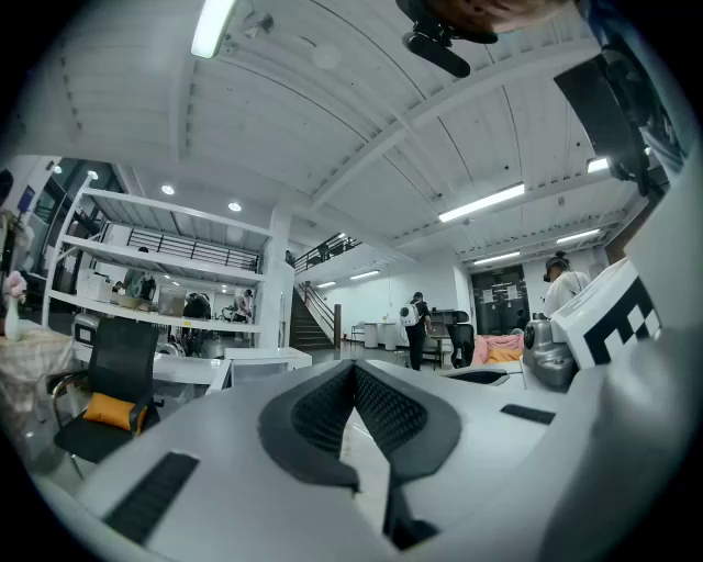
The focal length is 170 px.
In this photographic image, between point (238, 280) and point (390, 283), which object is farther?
point (390, 283)

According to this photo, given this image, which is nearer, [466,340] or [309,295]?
[466,340]

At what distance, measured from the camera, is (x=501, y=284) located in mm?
4151

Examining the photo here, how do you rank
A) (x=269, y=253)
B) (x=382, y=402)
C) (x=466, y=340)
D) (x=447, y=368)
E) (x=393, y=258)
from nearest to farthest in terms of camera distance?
(x=382, y=402)
(x=269, y=253)
(x=466, y=340)
(x=447, y=368)
(x=393, y=258)

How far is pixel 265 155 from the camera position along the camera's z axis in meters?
1.53

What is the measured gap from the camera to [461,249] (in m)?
3.88

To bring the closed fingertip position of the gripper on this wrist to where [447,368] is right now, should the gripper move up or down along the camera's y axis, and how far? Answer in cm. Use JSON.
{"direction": "down", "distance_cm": 171.4}

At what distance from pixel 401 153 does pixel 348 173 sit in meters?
0.65

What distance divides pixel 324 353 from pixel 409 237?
328.7 cm

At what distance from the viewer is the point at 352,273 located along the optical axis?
5.33 meters

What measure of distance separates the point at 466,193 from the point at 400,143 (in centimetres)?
129.5

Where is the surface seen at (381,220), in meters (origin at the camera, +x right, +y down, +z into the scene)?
(0.540, -1.122, 2.883)

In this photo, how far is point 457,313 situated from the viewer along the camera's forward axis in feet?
7.09

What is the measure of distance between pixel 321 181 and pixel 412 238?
2097 millimetres

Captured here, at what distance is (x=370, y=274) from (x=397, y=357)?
261.5 centimetres

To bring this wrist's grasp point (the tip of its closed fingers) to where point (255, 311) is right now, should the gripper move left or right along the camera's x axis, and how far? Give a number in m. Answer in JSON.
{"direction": "left", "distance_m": 0.984}

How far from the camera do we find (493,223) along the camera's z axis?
8.640 ft

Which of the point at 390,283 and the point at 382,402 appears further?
the point at 390,283

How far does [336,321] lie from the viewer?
4.55m

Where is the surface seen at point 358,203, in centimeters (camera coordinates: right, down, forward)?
(10.5, -123.2, 246.4)

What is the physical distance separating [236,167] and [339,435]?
8.689 ft

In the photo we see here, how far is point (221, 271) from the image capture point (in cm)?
106.0

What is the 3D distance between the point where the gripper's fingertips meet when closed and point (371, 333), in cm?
475.5

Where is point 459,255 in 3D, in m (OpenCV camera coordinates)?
(3.009, -0.740, 4.130)

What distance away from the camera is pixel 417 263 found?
425.9cm

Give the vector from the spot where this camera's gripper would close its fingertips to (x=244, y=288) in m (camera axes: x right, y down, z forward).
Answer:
(-1.218, 0.021, 1.565)

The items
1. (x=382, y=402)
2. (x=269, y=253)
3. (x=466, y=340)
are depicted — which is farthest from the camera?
(x=466, y=340)
